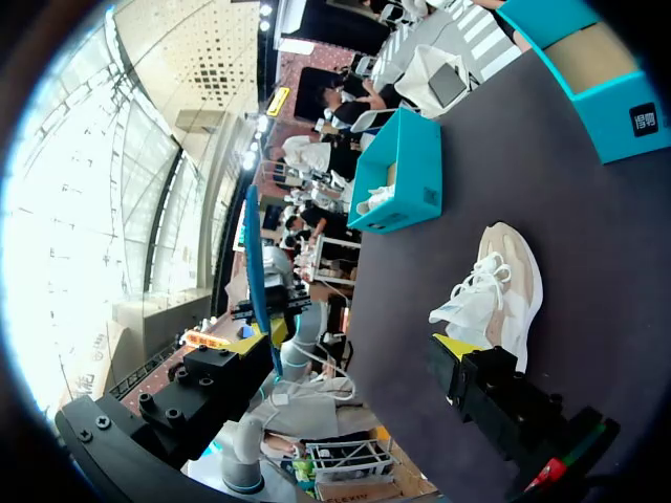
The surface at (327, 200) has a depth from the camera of 3.8 m.
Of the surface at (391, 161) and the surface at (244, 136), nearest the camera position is the surface at (391, 161).
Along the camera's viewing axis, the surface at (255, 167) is 6.0 m out.
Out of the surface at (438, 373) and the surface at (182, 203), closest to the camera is the surface at (438, 373).
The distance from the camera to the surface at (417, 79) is 1.2 m.
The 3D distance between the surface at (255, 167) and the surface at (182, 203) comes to 2.5 m.
